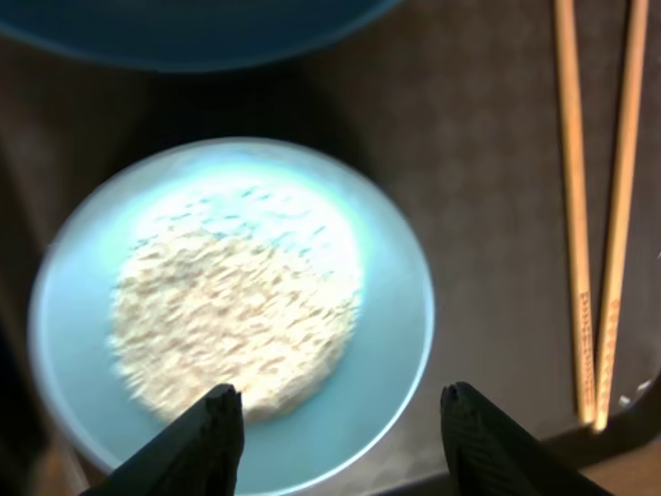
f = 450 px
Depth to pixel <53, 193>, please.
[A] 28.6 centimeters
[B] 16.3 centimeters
[B]
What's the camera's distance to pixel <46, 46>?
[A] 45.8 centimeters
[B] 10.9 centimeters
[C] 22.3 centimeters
[B]
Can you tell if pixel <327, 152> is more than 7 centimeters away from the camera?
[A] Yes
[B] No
[A]
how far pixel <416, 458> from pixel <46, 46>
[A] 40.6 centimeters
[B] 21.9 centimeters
[B]
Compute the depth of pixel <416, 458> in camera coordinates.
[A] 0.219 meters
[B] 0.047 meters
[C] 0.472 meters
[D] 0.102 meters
[A]
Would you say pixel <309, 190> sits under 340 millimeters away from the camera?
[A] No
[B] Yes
[B]
